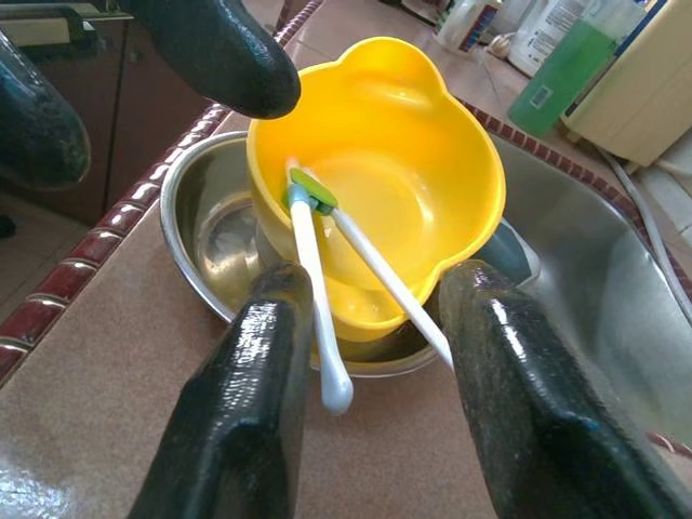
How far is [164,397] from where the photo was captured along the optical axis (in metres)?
0.146

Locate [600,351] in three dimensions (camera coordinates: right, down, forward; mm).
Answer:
(297, 114, 500)

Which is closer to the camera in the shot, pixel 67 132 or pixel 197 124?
pixel 67 132

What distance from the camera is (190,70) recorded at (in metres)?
0.131

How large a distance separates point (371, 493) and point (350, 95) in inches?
6.88

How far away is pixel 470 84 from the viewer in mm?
566

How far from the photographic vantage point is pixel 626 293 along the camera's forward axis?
506 mm

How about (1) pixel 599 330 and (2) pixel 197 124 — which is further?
(1) pixel 599 330

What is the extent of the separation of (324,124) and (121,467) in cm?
16.3

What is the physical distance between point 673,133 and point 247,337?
2.329 ft

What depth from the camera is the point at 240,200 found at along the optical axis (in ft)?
0.723

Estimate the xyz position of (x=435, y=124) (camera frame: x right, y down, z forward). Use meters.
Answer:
(0.046, -0.066, 0.222)

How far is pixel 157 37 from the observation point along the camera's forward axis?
0.134 metres

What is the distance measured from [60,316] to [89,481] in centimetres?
5.7

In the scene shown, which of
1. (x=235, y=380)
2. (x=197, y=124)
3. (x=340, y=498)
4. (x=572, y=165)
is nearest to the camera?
(x=235, y=380)

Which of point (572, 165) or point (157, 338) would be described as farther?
point (572, 165)

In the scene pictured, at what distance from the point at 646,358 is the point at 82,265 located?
20.09 inches

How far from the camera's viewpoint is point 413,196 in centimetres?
22.8

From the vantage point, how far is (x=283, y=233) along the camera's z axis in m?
0.165

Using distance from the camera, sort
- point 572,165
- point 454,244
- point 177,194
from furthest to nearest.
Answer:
point 572,165, point 454,244, point 177,194

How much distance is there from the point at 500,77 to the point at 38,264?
3.218 ft

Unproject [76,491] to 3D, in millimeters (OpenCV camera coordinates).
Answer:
(-74, 66, 121)

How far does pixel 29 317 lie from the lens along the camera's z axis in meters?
0.148
